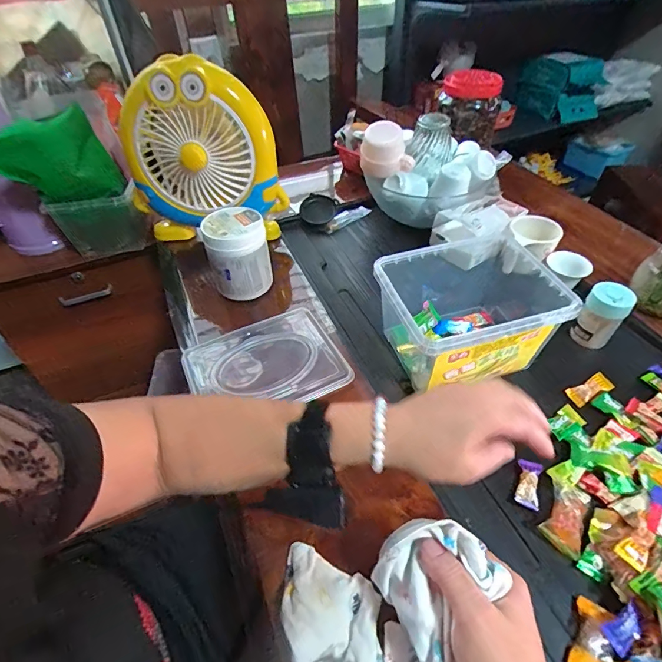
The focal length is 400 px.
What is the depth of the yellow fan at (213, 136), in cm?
65.2
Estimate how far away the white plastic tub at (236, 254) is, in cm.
59.0
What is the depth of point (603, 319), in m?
0.507
